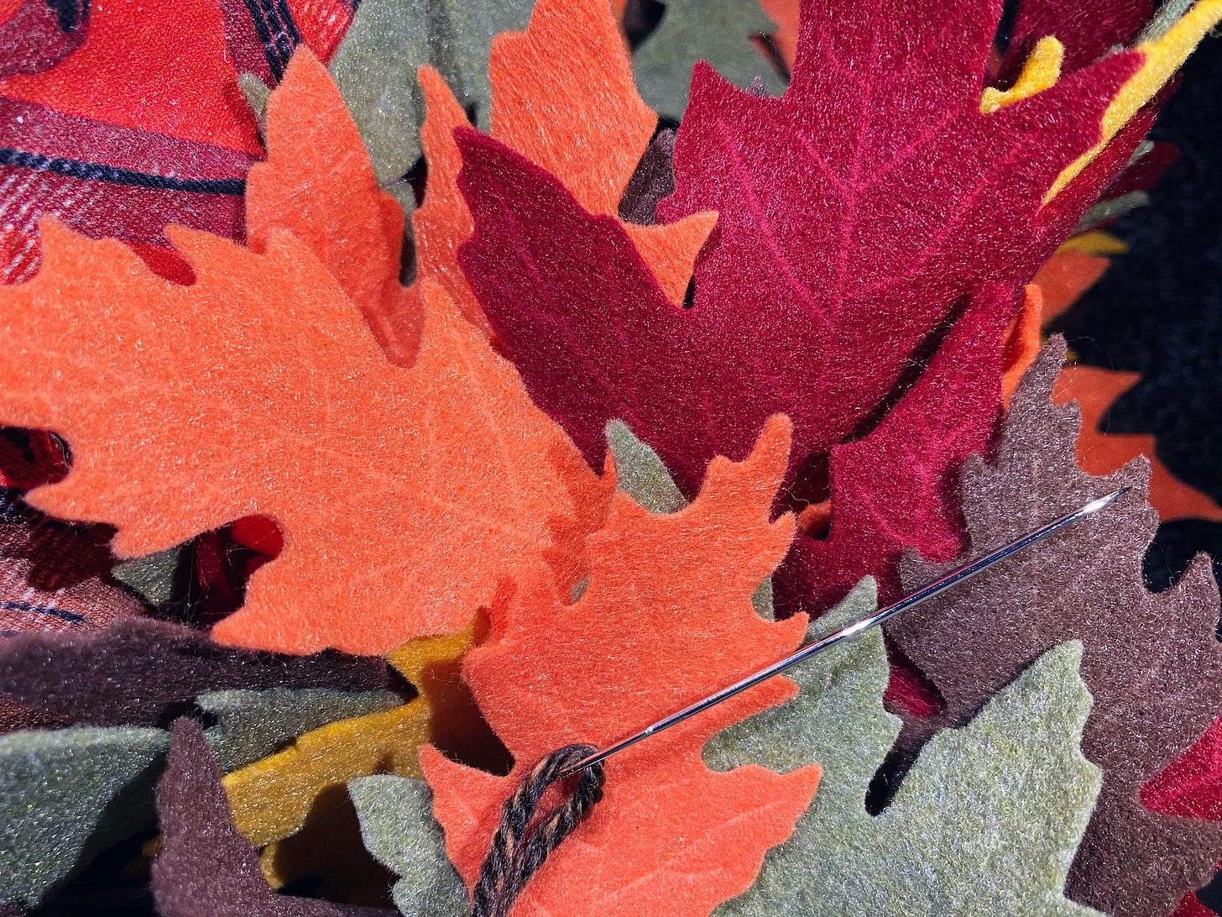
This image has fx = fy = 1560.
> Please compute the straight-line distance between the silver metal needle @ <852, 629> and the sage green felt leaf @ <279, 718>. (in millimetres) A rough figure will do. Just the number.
55
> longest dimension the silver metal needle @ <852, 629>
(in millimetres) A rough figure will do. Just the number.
59
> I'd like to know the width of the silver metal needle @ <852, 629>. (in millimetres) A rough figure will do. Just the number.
1
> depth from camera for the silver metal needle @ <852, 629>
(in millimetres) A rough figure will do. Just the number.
144
